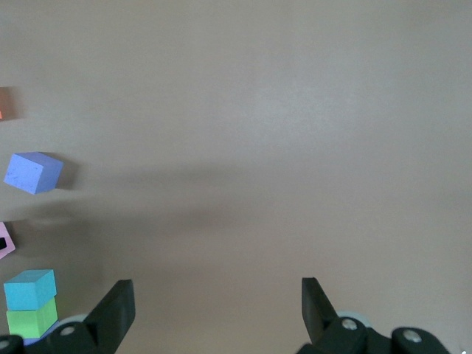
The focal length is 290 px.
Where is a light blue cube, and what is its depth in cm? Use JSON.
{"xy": [33, 172], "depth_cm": 52.1}
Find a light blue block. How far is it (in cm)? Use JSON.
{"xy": [28, 290], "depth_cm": 55.4}
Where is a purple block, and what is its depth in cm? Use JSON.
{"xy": [5, 240], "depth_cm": 58.9}
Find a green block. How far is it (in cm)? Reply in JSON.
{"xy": [25, 324], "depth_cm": 56.2}
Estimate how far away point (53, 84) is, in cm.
56.2
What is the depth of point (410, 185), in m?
0.578
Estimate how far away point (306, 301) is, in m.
0.142
